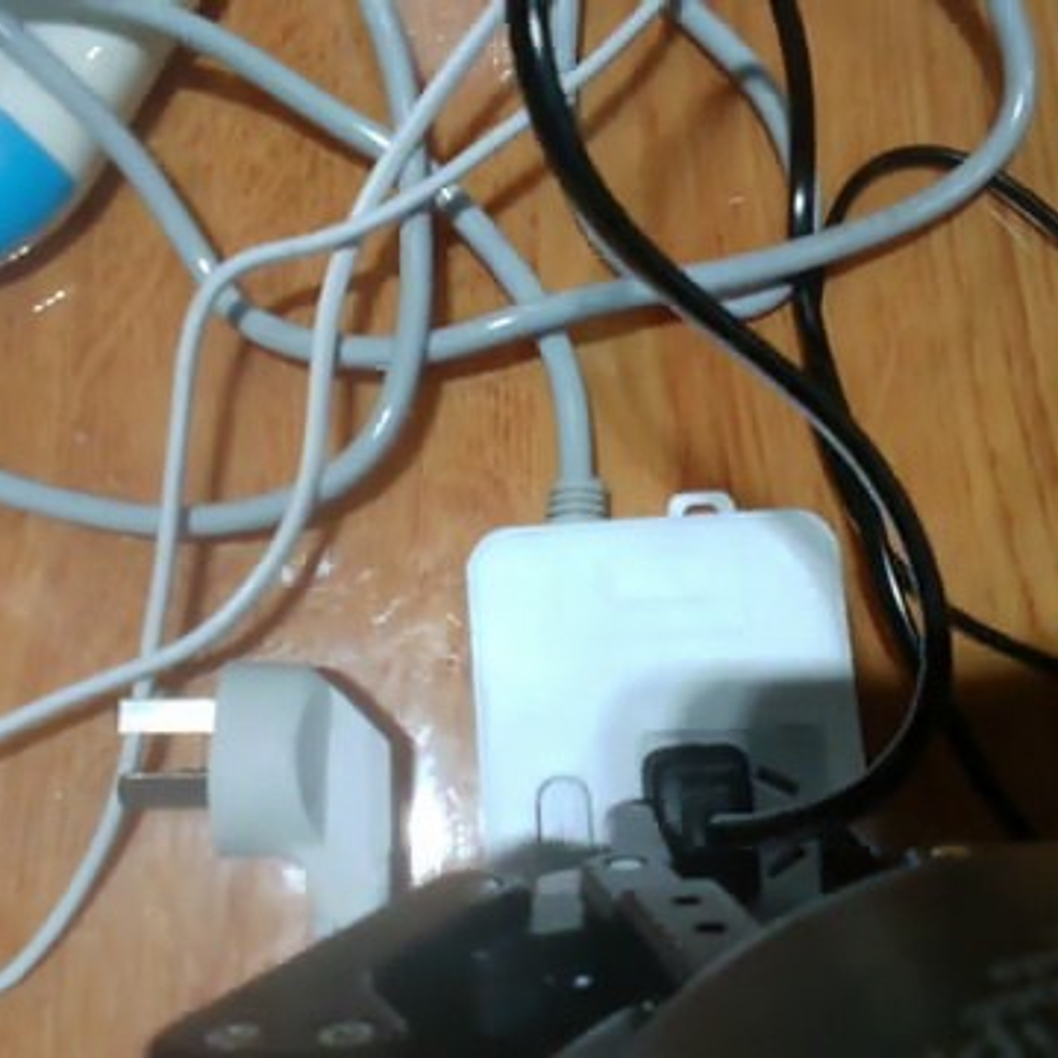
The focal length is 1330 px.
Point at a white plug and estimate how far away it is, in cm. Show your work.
Location: (301, 797)
Endpoints: (211, 835), (362, 718)
Size in the image = sqrt((362 - 211)^2 + (835 - 718)^2) = 191 px
Physical size ≈ 3.4 cm
Distance from the camera = focal length * physical size / size in the image = 1330 * 3.4 / 191 = 23.7 cm
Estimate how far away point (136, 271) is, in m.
0.289
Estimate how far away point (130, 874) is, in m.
0.266
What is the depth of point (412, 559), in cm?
27.7
